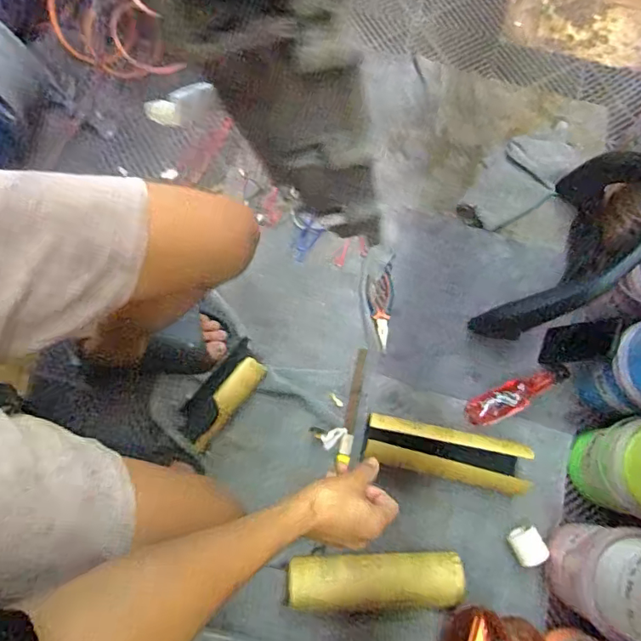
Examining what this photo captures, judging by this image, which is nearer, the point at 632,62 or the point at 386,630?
the point at 386,630

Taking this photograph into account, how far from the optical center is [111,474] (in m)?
0.474

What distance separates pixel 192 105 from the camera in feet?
3.490

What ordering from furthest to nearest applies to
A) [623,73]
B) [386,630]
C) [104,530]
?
1. [623,73]
2. [386,630]
3. [104,530]

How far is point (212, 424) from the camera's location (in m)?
0.914

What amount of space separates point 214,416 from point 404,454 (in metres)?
0.343

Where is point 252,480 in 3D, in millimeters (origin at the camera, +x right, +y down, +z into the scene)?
(-118, 280, 884)

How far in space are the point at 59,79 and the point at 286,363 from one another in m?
0.776

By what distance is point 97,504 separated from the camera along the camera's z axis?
443 mm

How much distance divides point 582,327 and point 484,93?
54.6 cm

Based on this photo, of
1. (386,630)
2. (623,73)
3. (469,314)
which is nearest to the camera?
(386,630)

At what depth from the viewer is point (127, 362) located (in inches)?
35.29

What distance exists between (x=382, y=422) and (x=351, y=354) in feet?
0.519

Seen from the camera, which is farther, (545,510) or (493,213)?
(493,213)

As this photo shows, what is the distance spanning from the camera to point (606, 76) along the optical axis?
1139 mm

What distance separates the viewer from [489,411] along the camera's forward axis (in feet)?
2.924

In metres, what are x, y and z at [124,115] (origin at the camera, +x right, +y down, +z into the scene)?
(-0.423, -0.443, 1.093)

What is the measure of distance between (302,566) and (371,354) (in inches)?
15.49

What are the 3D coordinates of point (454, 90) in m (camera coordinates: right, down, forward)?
(0.289, -0.496, 1.093)

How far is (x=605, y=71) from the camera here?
114.6cm

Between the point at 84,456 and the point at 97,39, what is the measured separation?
948 millimetres

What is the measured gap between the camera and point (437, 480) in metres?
0.934

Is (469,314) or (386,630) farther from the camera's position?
(469,314)
